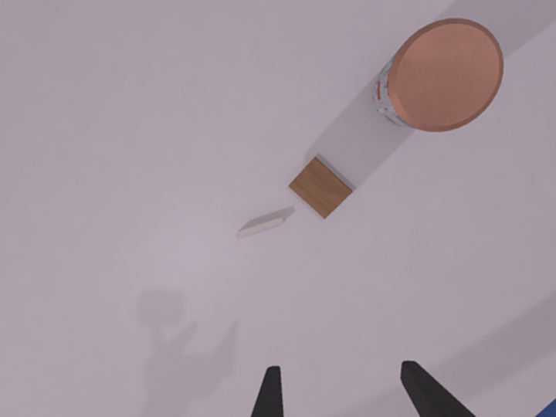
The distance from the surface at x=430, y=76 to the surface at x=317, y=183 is 16.7 cm.
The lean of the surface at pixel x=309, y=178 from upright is 90 deg.
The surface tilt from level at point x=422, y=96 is 0 deg.
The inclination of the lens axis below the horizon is 70 deg.
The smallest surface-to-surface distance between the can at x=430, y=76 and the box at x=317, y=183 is 7.4 cm.
